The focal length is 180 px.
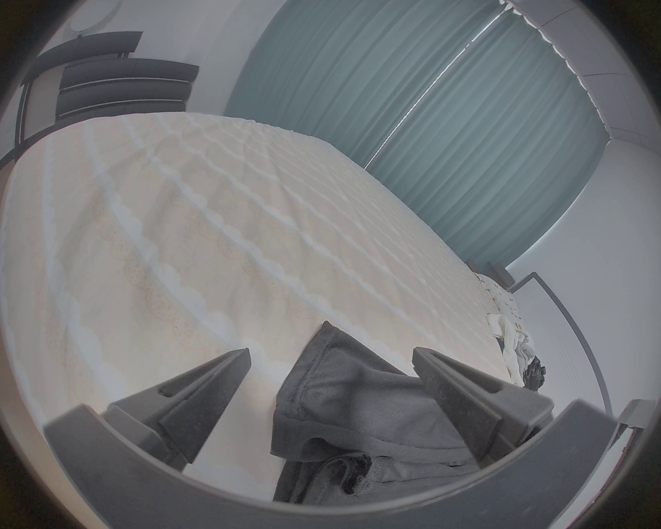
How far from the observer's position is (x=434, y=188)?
1331 mm

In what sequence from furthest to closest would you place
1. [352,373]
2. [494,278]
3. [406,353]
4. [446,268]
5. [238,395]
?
[494,278] > [446,268] > [406,353] > [352,373] > [238,395]

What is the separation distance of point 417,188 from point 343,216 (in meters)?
1.392

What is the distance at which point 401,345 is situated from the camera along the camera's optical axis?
0.662 feet

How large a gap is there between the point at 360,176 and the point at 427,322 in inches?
29.22

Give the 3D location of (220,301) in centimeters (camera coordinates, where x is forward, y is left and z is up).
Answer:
(12.1, 8.1, -2.7)

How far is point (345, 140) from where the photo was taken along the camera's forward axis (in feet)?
4.476

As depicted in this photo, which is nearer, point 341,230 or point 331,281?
point 331,281

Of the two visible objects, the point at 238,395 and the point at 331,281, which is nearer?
the point at 238,395

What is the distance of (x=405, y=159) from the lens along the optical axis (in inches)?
51.04

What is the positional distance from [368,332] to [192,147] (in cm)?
37.8

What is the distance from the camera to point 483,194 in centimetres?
119.1

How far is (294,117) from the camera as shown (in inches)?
54.07

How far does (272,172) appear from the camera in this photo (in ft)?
0.998

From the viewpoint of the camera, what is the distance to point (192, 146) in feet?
0.709

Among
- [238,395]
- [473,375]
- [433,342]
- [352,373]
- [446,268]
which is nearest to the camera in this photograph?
[473,375]

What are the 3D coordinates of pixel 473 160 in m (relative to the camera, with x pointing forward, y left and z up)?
(1.089, -1.196, 0.864)

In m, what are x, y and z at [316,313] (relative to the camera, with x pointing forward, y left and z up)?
(0.166, 0.012, -0.045)

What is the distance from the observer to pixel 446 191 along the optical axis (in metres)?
1.307

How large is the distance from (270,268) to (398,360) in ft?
0.573

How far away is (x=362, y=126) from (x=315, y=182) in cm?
134.2

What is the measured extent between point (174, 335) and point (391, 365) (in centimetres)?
18.6

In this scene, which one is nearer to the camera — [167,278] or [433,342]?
[167,278]
